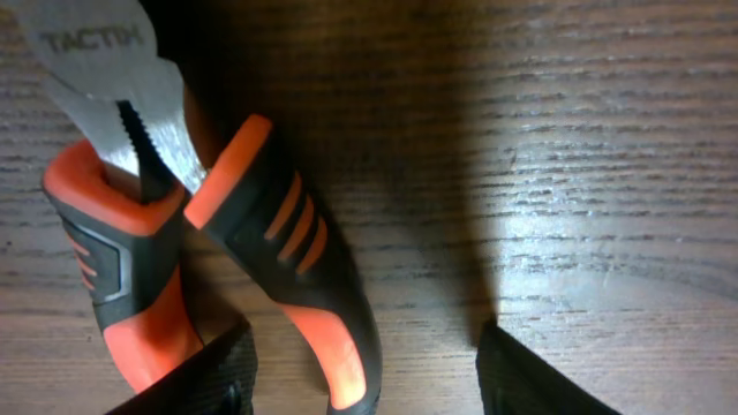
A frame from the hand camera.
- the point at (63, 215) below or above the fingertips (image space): above
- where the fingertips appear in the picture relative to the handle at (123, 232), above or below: below
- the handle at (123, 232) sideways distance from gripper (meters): left: 0.038
